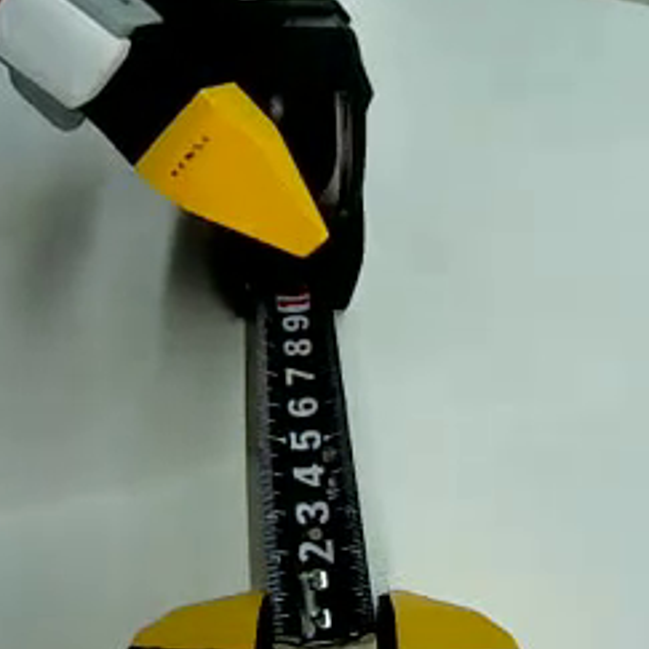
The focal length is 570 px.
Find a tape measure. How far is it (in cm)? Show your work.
Pixel: (300, 428)
Endpoints: (253, 476), (351, 463)
Apparent size = √((351 - 253)² + (476 - 463)²) = 99 px
Actual size ≈ 2.3 cm
Depth = focal length · actual size / apparent size = 570 · 2.3 / 99 = 13.2 cm
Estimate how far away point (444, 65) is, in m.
0.32
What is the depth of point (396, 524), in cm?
14.5
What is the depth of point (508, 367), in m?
0.18
